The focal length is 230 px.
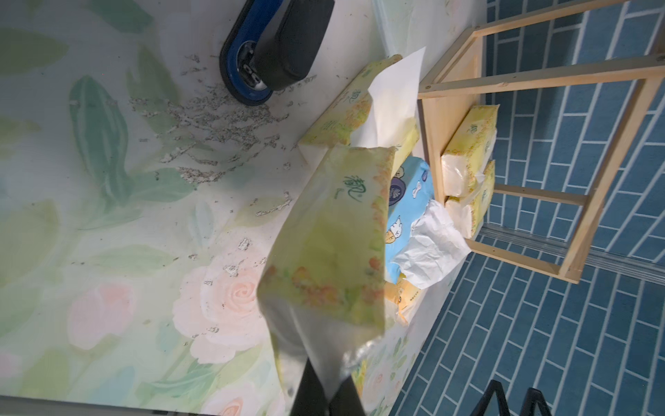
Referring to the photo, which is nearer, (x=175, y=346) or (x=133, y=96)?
(x=133, y=96)

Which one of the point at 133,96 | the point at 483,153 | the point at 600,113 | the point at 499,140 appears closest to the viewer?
the point at 133,96

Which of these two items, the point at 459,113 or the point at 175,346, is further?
the point at 459,113

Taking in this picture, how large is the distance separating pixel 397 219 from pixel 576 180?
61.4 cm

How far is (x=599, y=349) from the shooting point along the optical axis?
589 mm

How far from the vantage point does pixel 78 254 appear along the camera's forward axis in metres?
0.141

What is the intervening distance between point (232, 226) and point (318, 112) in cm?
13.1

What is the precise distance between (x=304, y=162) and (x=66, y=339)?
210mm

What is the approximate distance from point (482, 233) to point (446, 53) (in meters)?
0.672

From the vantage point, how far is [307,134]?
222 millimetres

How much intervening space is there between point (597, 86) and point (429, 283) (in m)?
0.478

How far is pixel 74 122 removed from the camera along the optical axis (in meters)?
0.126

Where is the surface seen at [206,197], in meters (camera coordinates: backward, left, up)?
(-0.182, 0.092, 0.019)

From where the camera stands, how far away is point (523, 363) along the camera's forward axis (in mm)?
637

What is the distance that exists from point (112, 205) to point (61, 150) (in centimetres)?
3.4

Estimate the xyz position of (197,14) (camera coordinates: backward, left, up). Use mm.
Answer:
(-149, 81, 125)

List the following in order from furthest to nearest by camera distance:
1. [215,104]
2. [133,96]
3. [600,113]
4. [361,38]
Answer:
[600,113], [361,38], [215,104], [133,96]

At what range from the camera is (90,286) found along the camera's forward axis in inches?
5.87

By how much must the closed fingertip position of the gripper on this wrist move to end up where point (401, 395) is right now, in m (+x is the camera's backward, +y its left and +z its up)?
(-0.624, -0.238, -0.446)

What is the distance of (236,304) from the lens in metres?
0.226

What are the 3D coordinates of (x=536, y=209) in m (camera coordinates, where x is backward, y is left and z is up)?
(-0.714, -0.650, 0.039)

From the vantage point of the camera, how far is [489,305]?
29.28 inches

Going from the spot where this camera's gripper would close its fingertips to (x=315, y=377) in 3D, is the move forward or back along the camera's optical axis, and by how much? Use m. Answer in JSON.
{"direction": "back", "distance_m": 0.022}

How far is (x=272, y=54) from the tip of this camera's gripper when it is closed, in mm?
149

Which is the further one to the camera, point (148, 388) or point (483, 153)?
point (483, 153)

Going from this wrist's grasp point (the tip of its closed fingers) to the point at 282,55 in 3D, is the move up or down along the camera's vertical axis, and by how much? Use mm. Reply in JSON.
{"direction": "up", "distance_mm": 140}

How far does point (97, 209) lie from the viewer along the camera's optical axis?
0.466 feet
